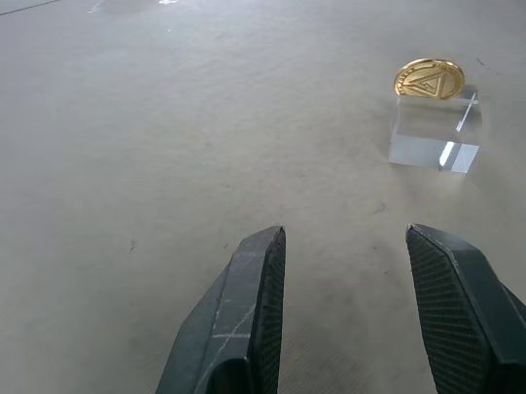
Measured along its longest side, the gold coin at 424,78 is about 2.8 centimetres.
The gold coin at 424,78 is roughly 1.5 centimetres across.
